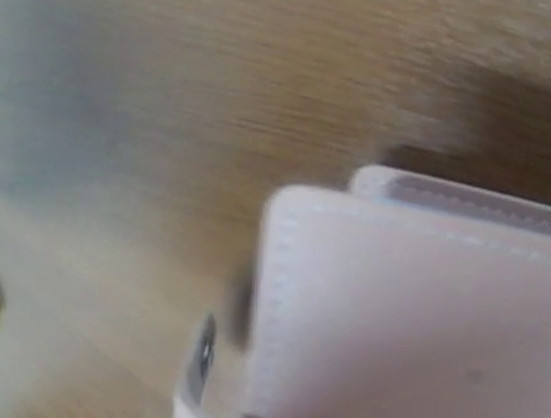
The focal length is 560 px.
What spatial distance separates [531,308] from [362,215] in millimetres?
28

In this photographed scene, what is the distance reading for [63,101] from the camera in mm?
182

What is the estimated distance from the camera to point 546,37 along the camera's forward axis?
0.090 meters

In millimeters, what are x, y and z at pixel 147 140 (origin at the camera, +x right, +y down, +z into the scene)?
(-37, -20, 158)

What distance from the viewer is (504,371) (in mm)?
72

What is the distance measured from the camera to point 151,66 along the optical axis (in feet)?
0.504

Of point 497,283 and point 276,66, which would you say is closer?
point 497,283

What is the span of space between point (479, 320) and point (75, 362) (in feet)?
0.550

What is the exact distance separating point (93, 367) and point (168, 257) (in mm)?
64

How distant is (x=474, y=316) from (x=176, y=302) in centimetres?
10.2

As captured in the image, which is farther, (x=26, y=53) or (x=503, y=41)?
(x=26, y=53)

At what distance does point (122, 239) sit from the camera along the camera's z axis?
16.9 cm

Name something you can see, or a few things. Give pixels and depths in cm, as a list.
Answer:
- card holder (474,357): 7.4 cm

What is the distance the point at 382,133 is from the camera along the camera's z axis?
11.4 cm

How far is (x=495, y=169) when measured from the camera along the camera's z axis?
0.100 m

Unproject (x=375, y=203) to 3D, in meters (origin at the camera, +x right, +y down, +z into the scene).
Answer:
(0.014, -0.001, 0.079)

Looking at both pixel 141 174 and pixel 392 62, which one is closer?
pixel 392 62

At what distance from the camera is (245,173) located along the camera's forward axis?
0.450 ft
